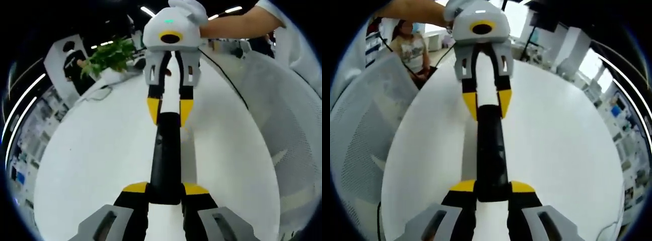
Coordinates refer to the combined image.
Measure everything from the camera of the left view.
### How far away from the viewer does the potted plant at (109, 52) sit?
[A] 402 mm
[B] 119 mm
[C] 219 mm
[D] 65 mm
[A]

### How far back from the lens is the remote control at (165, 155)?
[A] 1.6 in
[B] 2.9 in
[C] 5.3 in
[C]

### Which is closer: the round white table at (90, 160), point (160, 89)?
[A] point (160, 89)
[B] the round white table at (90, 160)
[A]

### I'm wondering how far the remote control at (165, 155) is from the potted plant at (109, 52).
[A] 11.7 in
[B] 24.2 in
[B]

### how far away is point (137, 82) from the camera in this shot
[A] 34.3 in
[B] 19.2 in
[B]

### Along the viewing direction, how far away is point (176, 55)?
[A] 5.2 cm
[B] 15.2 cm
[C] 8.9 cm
[B]

